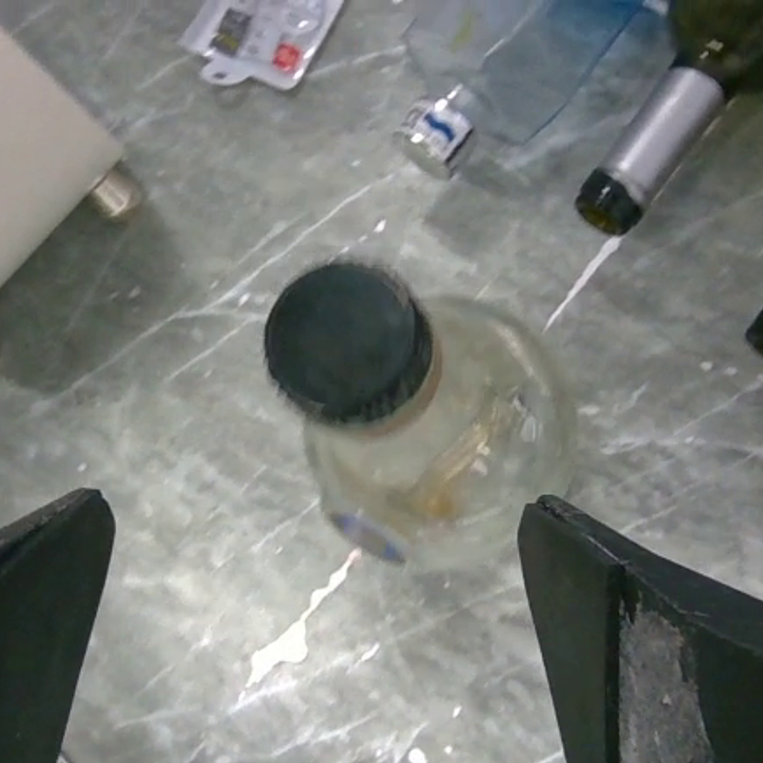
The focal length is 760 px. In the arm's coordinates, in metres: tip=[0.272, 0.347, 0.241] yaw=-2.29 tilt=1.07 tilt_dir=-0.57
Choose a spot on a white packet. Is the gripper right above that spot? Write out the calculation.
White packet: at (255, 35)
Spot straight below the gripper: (455, 540)
Gap right in the image ≈ -0.105 m
Gap up in the image ≈ 0.282 m
Image right, in the arm's axes = (cos(yaw), sin(yaw)) = (cos(-2.29), sin(-2.29)) = (-0.659, -0.752)
Image up, in the arm's axes = (-sin(yaw), cos(yaw)) = (0.752, -0.659)
Move = gap right × image right + gap up × image up = -0.105 × (-0.659, -0.752) + 0.282 × (0.752, -0.659) = (0.281, -0.107) m
Goal = tip + move = (0.272, 0.347) + (0.281, -0.107) = (0.553, 0.240) m
Distance to move = √(0.281² + (-0.107)²) = 0.301 m
Lined up (within 0.02 m)? 0.301 ≥ 0.02, so no
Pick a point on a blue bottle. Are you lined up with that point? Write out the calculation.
Blue bottle: at (502, 53)
Spot straight below the gripper: (455, 540)
Gap right in the image ≈ 0.034 m
Gap up in the image ≈ 0.199 m
Image right, in the arm's axes = (cos(yaw), sin(yaw)) = (cos(-2.29), sin(-2.29)) = (-0.659, -0.752)
Image up, in the arm's axes = (-sin(yaw), cos(yaw)) = (0.752, -0.659)
Move = gap right × image right + gap up × image up = 0.034 × (-0.659, -0.752) + 0.199 × (0.752, -0.659) = (0.127, -0.157) m
Goal = tip + move = (0.272, 0.347) + (0.127, -0.157) = (0.399, 0.190) m
Distance to move = √(0.127² + (-0.157)²) = 0.202 m
Lined up (within 0.02 m)? 0.202 ≥ 0.02, so no
